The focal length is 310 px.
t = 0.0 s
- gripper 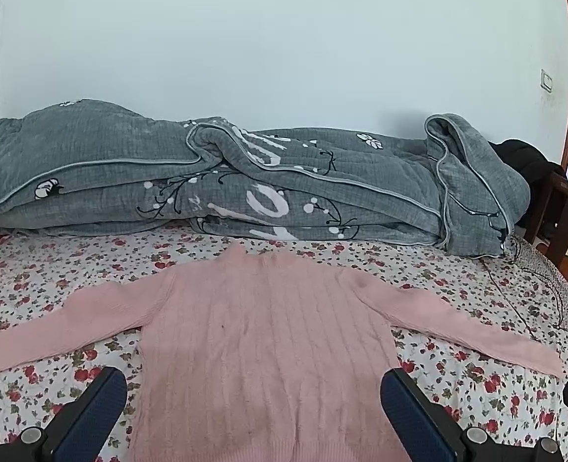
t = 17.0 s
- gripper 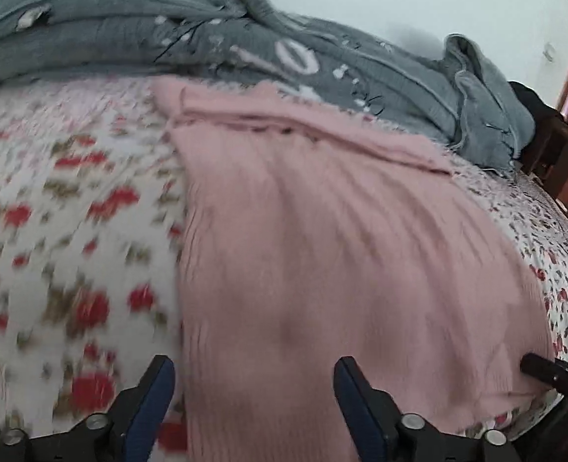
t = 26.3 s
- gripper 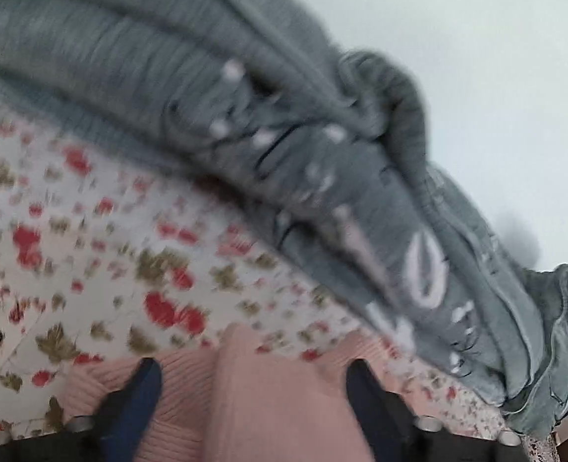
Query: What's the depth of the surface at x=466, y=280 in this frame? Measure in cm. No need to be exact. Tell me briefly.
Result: Roughly 33 cm.
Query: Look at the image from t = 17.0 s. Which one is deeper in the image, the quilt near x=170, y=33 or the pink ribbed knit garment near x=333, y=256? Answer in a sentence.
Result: The quilt is deeper.
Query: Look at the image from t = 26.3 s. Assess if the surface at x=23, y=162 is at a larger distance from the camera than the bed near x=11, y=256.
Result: Yep
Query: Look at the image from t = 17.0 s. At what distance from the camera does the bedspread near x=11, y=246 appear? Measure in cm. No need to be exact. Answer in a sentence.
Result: It's about 11 cm away.
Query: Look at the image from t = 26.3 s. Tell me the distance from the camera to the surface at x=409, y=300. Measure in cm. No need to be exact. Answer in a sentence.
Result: It's about 31 cm away.
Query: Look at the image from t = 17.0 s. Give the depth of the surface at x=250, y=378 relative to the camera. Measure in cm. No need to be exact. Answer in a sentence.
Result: Its depth is about 12 cm.
